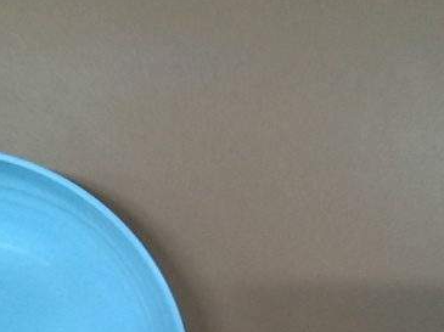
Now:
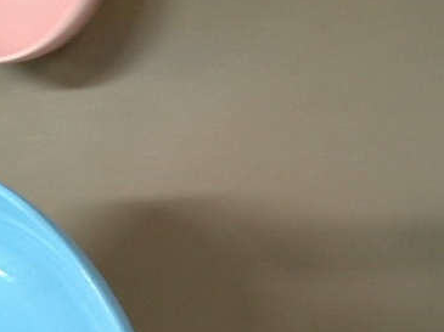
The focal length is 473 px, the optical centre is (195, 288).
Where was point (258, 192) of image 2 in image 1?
out of view
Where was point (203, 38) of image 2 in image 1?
out of view
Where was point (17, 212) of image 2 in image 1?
moved
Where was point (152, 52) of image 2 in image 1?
out of view
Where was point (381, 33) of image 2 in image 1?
out of view
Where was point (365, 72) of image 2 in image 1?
out of view
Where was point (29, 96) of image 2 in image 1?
out of view
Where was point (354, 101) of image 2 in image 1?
out of view
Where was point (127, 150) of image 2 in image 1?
out of view
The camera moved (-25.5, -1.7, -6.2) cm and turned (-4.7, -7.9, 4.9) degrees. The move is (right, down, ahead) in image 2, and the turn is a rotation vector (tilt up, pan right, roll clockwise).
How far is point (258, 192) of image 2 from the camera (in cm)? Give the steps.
In image 1: out of view, so can't triangulate
Depth by eye: about 30.0 cm
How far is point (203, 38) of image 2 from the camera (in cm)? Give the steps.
In image 1: out of view, so can't triangulate
Depth by eye: about 28.1 cm
